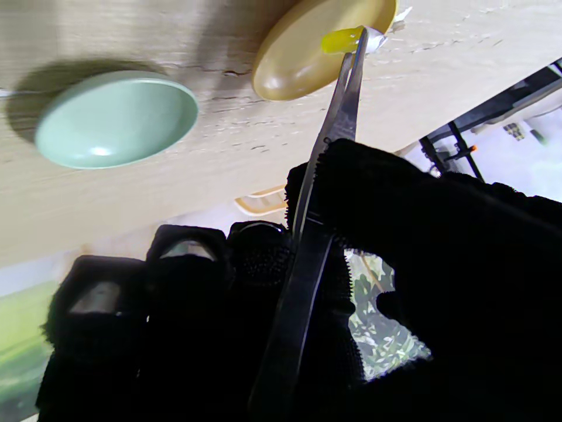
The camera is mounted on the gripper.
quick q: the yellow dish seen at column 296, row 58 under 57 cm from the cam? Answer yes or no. Yes
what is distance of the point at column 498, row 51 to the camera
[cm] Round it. 44 cm
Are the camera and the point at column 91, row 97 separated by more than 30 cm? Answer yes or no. No
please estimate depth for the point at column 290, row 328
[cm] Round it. 8 cm
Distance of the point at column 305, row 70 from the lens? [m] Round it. 0.24 m
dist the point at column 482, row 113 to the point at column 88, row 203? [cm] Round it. 147 cm
